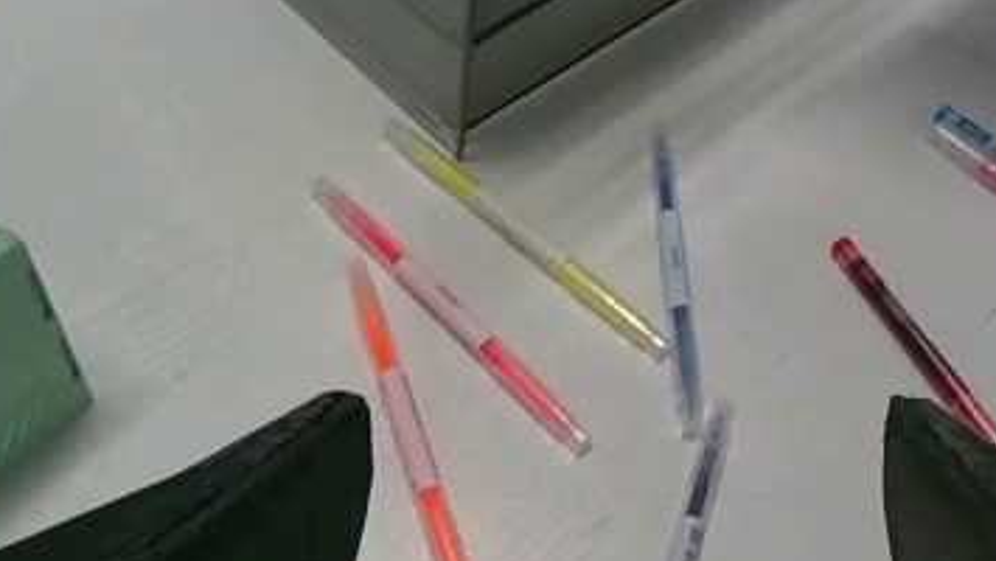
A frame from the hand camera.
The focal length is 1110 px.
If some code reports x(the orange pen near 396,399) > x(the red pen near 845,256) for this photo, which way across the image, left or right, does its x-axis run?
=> Left
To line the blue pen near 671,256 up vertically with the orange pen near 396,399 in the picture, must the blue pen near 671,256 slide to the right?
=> No
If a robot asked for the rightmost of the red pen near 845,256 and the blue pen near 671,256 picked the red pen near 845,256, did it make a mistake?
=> No
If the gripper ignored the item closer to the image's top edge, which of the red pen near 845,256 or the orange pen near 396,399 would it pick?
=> The orange pen
